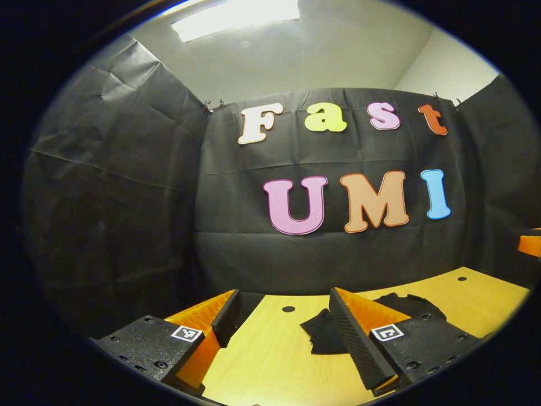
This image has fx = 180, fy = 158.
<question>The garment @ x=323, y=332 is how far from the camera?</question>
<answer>Around 37 cm.</answer>
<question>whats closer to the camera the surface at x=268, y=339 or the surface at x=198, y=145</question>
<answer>The surface at x=268, y=339 is nearer the lens.</answer>
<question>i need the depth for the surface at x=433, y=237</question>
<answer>Its depth is about 62 cm.</answer>
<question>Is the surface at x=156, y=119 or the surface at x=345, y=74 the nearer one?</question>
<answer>That would be the surface at x=156, y=119.</answer>
